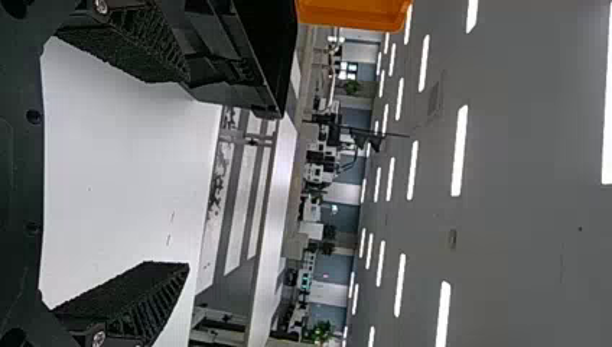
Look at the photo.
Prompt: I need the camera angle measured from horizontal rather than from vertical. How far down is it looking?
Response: about 5 degrees

